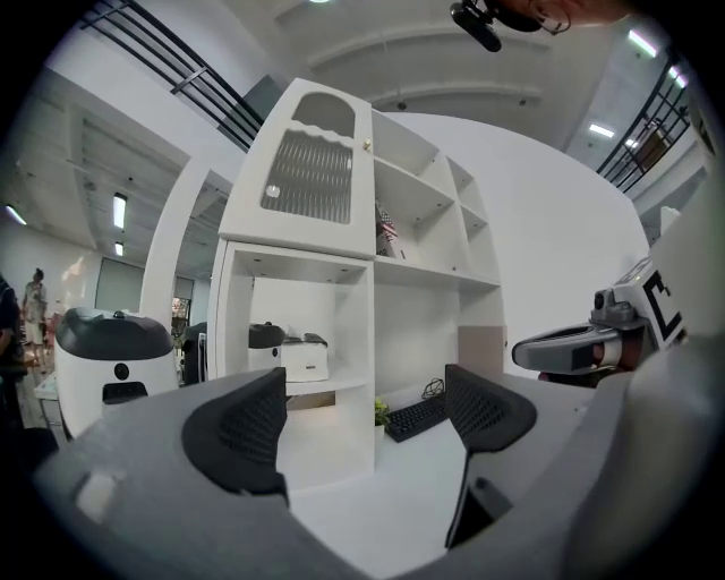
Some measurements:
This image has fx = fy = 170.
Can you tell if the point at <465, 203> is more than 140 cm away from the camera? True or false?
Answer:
False.
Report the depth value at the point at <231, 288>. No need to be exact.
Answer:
About 25 cm.
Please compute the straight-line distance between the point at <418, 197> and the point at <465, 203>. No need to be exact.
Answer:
About 47 cm.
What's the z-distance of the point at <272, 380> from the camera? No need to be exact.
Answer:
About 7 cm.
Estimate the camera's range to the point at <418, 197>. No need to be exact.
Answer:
About 60 cm.
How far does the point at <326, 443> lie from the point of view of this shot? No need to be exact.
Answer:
About 38 cm.
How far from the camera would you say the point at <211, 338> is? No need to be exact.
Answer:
About 21 cm.
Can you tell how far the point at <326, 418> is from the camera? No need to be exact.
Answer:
About 47 cm.
